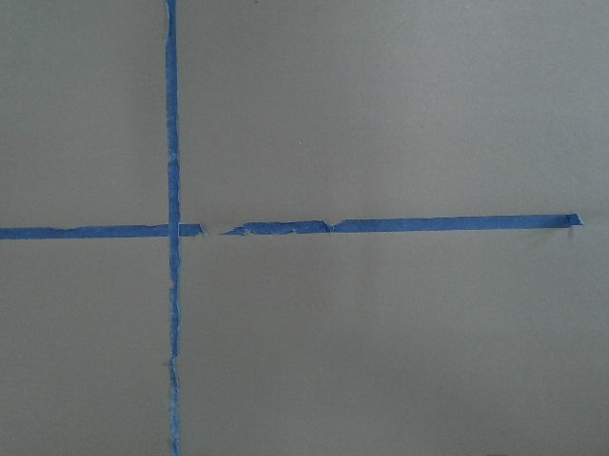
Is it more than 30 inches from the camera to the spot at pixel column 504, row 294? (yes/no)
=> No.
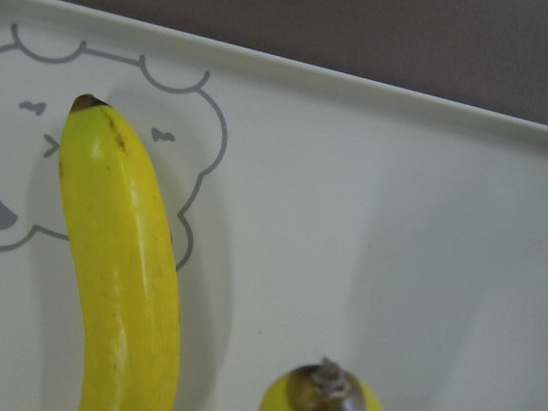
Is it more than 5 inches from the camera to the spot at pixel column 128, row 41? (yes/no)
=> Yes.
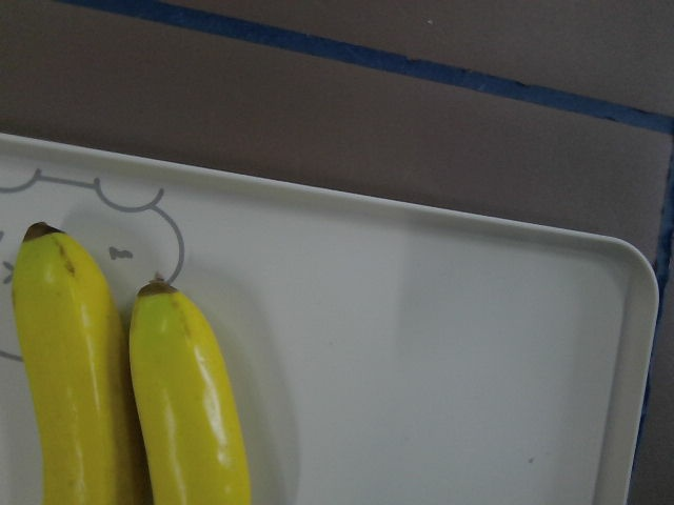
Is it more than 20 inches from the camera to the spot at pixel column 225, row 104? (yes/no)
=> No.
